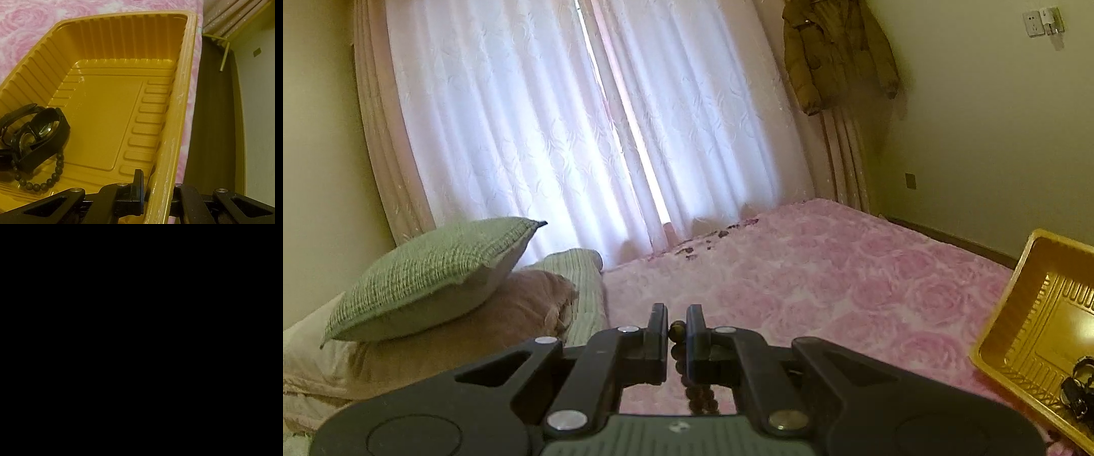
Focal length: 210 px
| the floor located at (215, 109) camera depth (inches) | 58.4 |
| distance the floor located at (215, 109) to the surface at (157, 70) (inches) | 52.3 |
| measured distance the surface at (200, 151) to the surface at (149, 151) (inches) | 43.5 |
